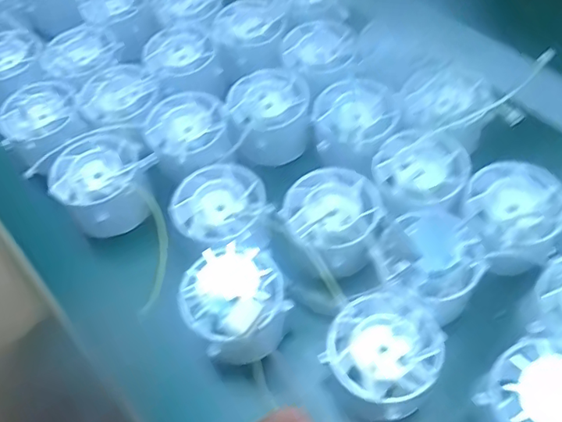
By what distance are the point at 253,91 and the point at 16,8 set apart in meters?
0.205

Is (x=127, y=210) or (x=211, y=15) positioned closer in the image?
(x=127, y=210)

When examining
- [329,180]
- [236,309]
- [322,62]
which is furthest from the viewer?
[322,62]

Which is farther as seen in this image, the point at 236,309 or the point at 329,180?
the point at 329,180

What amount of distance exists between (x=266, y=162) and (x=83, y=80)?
0.424ft

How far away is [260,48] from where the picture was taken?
350 mm

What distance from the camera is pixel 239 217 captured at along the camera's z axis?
0.282 m

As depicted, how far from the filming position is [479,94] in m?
0.308

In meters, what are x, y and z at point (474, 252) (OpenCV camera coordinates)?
(0.094, 0.020, 0.260)

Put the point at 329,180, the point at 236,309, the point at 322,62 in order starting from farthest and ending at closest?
1. the point at 322,62
2. the point at 329,180
3. the point at 236,309

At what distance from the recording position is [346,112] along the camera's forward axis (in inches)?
12.38

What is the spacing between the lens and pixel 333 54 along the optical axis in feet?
1.104

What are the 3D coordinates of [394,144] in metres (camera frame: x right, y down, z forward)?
(0.063, -0.037, 0.298)

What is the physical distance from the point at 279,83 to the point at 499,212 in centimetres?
14.9

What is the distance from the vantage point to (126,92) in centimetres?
33.5

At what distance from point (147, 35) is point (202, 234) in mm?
164

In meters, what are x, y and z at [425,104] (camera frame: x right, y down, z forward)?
(0.084, -0.061, 0.310)

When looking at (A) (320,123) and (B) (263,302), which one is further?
(A) (320,123)

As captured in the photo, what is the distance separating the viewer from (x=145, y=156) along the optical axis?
12.46 inches

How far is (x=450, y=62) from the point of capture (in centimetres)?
32.6

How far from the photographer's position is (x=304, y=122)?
12.38 inches

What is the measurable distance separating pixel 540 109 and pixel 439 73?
0.075 m

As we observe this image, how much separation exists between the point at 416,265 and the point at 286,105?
0.128 m
